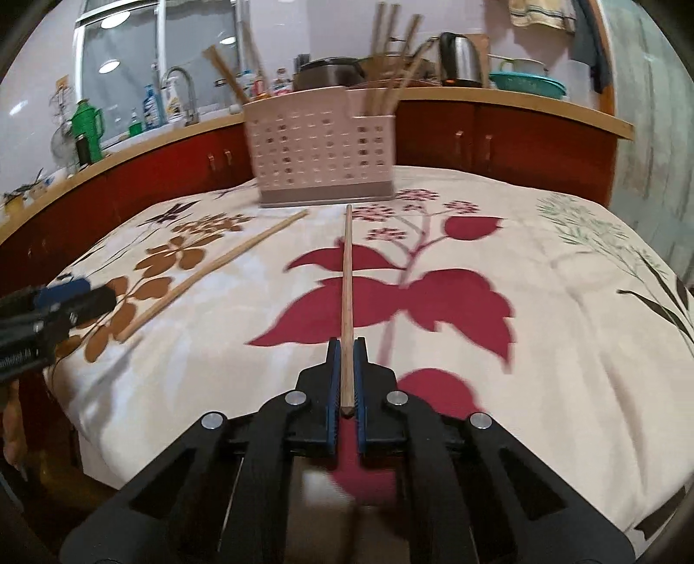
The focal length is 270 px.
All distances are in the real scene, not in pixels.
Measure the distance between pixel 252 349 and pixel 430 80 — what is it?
1.201 meters

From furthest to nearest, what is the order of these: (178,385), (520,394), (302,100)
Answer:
(302,100), (178,385), (520,394)

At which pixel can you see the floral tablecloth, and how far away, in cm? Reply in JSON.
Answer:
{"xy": [542, 313], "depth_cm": 13.6}

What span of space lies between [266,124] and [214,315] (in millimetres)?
239

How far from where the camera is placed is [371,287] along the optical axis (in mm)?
175

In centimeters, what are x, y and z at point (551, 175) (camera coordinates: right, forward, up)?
(48.3, 45.9, 24.8)

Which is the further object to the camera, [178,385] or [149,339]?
[149,339]

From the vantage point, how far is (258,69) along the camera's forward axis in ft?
3.702

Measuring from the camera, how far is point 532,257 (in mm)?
189

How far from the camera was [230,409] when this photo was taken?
4.25 inches

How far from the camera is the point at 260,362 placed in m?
0.132

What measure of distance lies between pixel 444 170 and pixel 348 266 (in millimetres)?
429

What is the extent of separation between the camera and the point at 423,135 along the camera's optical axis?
648mm

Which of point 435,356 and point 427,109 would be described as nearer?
point 435,356

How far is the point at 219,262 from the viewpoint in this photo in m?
0.226

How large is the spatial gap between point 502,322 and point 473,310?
0.020m

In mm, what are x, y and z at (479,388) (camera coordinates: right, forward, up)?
(61, 106, -50)

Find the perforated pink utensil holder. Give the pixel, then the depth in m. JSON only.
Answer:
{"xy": [321, 148], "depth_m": 0.287}

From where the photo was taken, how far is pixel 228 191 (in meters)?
0.453
